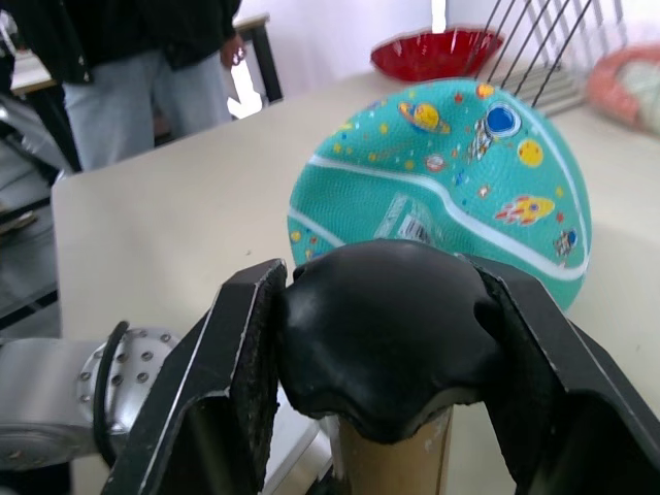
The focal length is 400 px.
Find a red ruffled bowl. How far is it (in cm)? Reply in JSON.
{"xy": [416, 56], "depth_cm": 80.8}
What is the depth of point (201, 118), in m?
1.018
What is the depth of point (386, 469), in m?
0.084
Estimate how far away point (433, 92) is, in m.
0.192
